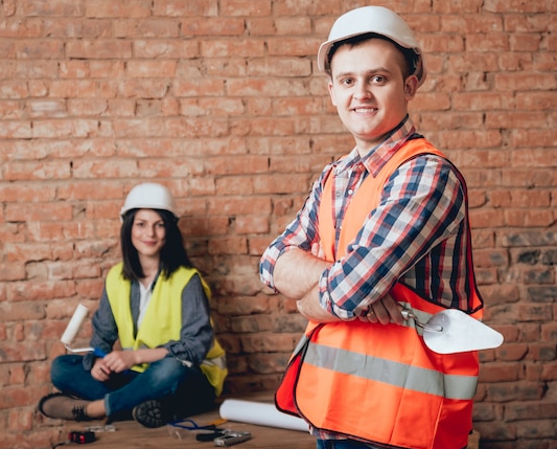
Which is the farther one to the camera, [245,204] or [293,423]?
[245,204]

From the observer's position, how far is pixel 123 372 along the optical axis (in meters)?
2.95

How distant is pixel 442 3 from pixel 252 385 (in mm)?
2019

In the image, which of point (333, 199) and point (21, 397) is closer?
point (333, 199)

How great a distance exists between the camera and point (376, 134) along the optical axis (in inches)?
55.0

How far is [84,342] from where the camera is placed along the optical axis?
312 cm

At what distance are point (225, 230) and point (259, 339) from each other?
54 centimetres

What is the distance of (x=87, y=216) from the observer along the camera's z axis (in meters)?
3.10

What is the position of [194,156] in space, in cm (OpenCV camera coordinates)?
(-39, -32, 313)

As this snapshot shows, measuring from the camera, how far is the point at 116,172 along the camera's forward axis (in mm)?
3096

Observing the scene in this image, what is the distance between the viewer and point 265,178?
314 centimetres

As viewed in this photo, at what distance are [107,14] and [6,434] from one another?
6.48 feet

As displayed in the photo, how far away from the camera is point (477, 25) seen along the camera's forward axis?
3156mm

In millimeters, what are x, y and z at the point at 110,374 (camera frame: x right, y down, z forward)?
(-720, 639, 2880)

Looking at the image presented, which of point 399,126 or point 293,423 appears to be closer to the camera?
point 399,126

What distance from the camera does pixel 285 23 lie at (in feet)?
10.2

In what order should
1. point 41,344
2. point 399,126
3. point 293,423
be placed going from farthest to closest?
point 41,344 > point 293,423 > point 399,126

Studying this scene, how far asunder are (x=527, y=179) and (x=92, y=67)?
2.11 metres

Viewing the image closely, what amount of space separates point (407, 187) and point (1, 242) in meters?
2.35

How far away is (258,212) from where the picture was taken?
10.3ft

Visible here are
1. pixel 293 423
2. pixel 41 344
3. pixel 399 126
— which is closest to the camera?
pixel 399 126

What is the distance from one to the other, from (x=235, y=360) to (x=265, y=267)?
1.67 meters

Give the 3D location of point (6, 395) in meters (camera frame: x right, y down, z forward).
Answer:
(-1.24, 0.78, 3.08)
